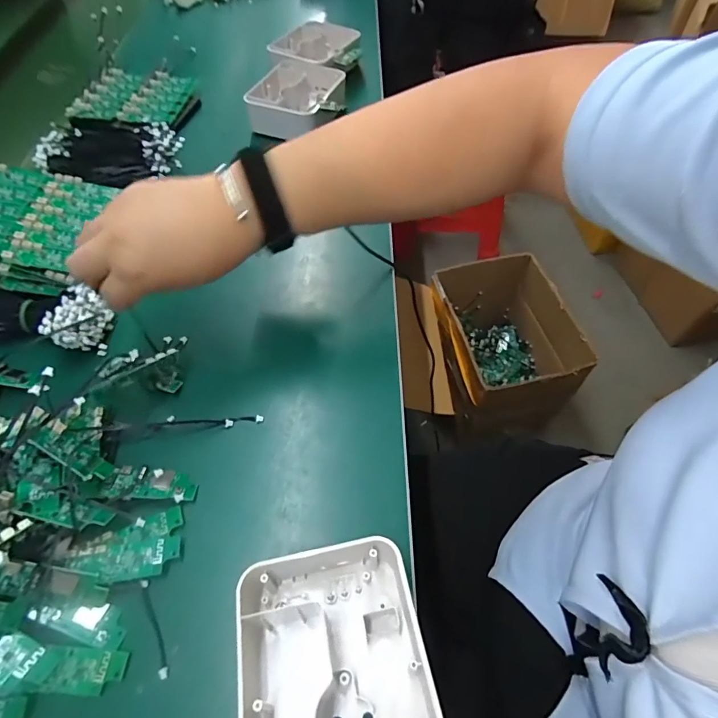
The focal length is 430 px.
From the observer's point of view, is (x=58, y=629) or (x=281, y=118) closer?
(x=58, y=629)

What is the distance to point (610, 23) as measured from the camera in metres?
2.017

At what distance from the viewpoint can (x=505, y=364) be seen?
1055 millimetres

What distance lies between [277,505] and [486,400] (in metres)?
0.602

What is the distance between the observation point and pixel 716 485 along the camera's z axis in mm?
214

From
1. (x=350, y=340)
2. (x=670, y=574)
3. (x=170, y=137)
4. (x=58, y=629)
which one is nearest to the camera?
(x=670, y=574)

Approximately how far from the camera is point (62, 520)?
27.8cm

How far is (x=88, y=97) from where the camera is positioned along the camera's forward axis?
0.578 metres

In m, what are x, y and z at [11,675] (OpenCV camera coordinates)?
(-0.197, 0.179, 0.242)

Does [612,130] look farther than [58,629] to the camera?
No

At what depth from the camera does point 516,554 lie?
39.5cm

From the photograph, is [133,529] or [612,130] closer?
[612,130]

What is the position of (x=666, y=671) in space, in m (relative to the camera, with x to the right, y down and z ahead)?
(0.143, 0.146, 0.199)

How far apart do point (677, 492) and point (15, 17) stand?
4.920 feet

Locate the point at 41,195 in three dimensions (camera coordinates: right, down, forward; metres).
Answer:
(-0.314, -0.162, 0.422)

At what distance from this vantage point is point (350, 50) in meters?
0.610

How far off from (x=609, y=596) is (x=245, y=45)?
106.7 cm

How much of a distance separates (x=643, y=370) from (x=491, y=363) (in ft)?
1.763

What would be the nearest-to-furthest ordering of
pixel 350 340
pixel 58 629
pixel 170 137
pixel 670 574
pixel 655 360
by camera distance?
pixel 670 574, pixel 58 629, pixel 350 340, pixel 170 137, pixel 655 360

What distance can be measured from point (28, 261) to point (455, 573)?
1.684ft

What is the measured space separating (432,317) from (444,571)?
603mm

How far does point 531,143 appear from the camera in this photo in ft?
0.922

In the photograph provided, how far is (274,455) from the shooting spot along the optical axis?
335 millimetres
